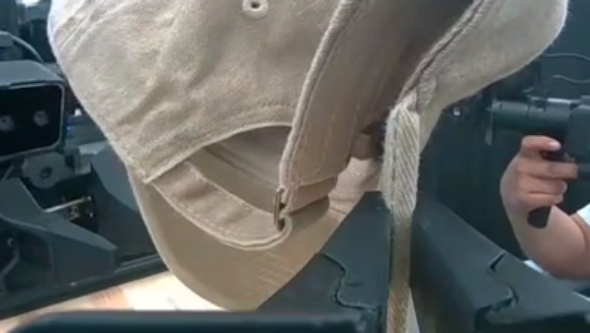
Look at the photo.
Between the surface at x=121, y=82 and the surface at x=275, y=3, the distance is five centimetres.
The depth of the surface at x=275, y=3 is fourteen centimetres.
Of the surface at x=366, y=240 and the surface at x=358, y=100, the more remote from the camera is the surface at x=358, y=100.
The distance from the camera to the surface at x=121, y=82 is fifteen centimetres.
Of the surface at x=440, y=251 and the surface at x=80, y=85, the one in front from the camera's view is the surface at x=440, y=251.
Relative to the camera, the surface at x=144, y=158 sits at a depth of fifteen centimetres.
